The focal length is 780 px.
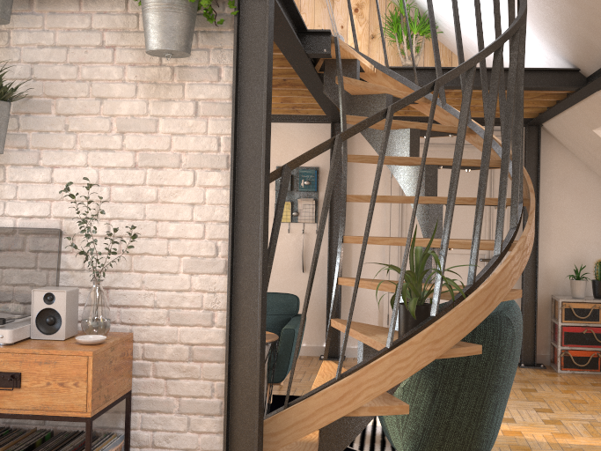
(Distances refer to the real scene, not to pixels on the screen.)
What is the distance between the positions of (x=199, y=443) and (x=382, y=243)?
4.96 feet

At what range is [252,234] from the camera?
314 centimetres

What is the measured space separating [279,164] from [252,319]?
4899 mm

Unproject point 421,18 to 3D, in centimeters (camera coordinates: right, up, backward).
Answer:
(112, 193, -714)

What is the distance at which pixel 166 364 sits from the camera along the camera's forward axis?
323cm

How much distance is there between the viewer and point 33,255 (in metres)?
3.27

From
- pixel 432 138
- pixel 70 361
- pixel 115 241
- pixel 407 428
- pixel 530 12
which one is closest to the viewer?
pixel 70 361

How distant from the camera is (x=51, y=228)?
3.24 metres

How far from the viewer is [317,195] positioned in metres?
7.89

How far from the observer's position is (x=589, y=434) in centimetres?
526

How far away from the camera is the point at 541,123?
733 centimetres

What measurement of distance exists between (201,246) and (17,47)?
114cm

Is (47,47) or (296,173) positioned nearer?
(47,47)

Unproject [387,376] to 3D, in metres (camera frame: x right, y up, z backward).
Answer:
(0.37, -0.63, -3.29)

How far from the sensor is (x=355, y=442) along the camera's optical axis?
197 inches

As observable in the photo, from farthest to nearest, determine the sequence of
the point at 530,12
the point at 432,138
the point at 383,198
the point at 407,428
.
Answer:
the point at 432,138
the point at 530,12
the point at 407,428
the point at 383,198

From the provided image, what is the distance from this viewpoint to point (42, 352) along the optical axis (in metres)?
2.81

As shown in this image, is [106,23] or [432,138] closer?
[106,23]

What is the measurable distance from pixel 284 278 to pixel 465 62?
475 centimetres

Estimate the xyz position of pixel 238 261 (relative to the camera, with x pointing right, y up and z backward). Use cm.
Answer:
(-25, -14, -315)

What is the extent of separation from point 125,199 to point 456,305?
1.51m

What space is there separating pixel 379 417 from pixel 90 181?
248cm
